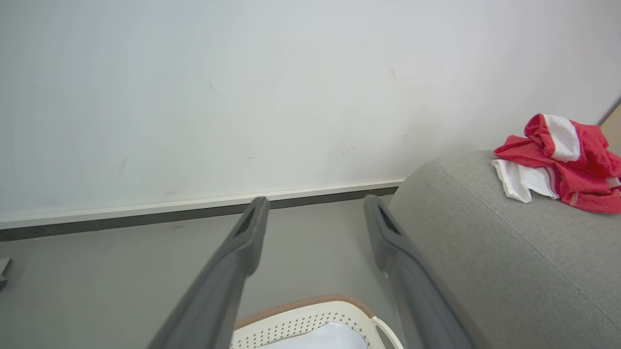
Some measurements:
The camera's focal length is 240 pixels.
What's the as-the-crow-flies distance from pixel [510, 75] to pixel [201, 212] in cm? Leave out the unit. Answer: 102.5
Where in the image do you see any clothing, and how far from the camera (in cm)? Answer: [558, 165], 38.1 cm
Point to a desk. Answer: not in frame
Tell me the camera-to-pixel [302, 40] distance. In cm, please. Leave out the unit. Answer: 47.8
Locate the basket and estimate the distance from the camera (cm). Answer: [301, 320], 42.6 cm
